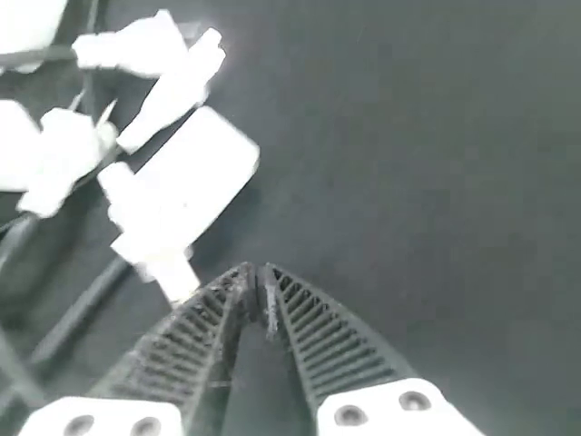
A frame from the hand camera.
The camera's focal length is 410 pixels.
Please report the distance between the lens and the long white connector at (x=180, y=90). Measure in mm.
159 mm
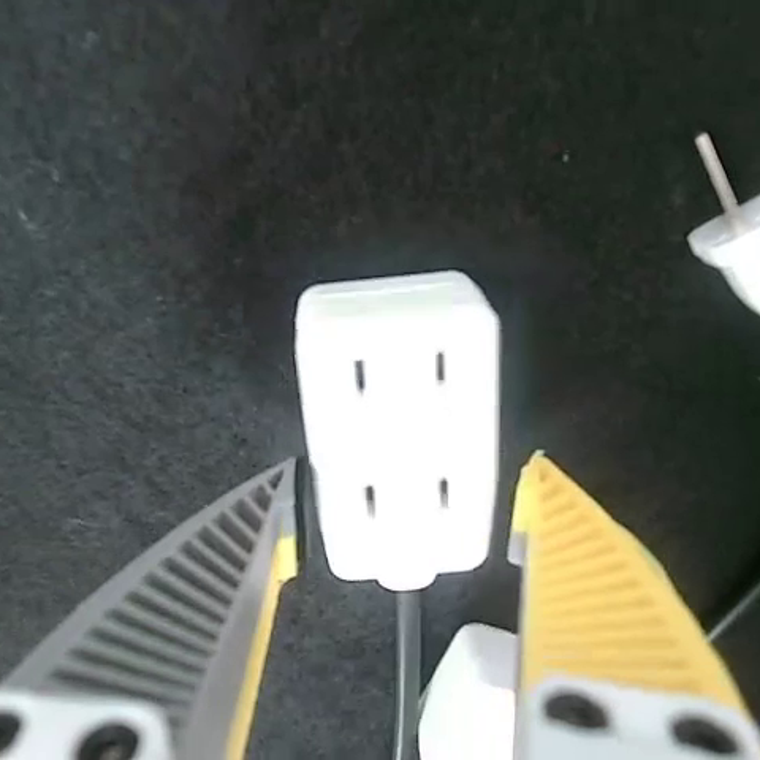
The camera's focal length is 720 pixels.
Please report the distance between the lens and the plug at (x=396, y=352). Measure in mm.
103 mm
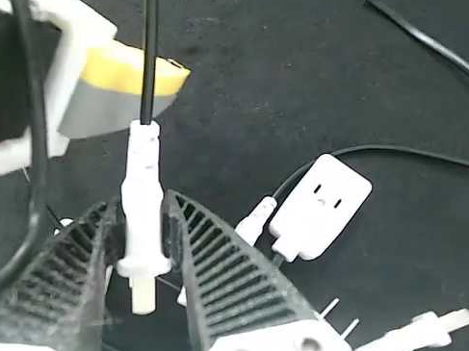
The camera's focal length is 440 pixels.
Please report the distance between the lens and the white plug at (x=428, y=329). Measure in mm.
199 mm
